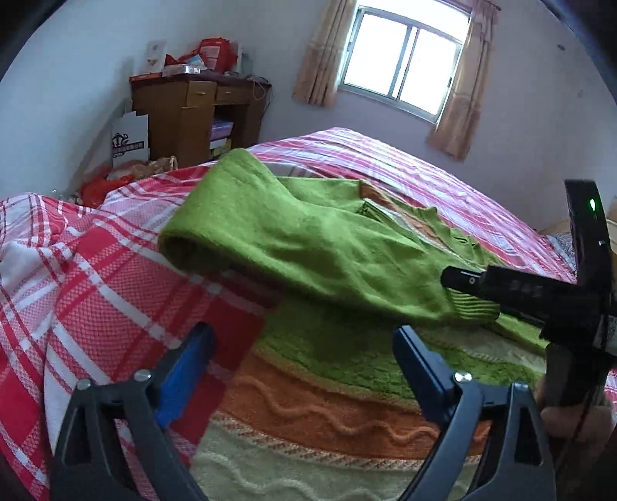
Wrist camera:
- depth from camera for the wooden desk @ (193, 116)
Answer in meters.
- Approximately 1.116 m.
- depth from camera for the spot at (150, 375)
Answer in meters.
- Approximately 0.063 m.
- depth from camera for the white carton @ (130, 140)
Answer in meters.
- Approximately 1.077 m.
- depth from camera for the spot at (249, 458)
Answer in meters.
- Approximately 0.067 m.
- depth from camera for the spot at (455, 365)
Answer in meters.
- Approximately 0.121 m.
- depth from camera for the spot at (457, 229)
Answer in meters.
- Approximately 0.323 m.
